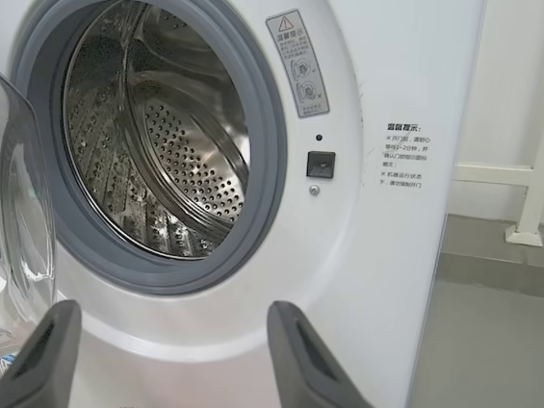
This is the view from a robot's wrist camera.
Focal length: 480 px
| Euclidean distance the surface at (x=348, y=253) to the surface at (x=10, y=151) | 295 millimetres |
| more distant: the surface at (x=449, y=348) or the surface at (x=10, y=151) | the surface at (x=449, y=348) |
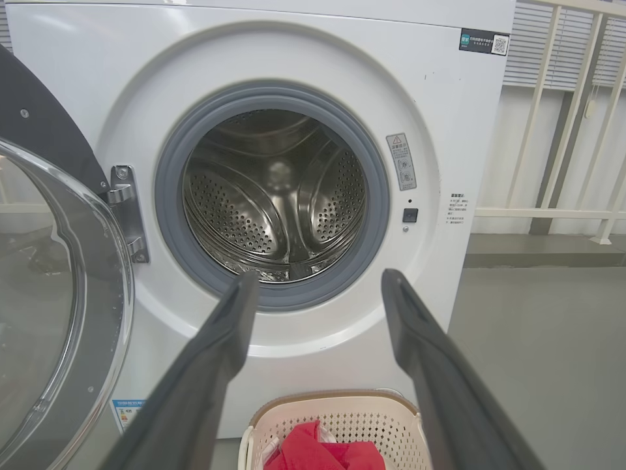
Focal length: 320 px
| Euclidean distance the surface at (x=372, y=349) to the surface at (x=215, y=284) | 285 millimetres |
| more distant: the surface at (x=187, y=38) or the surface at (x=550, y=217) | the surface at (x=550, y=217) |
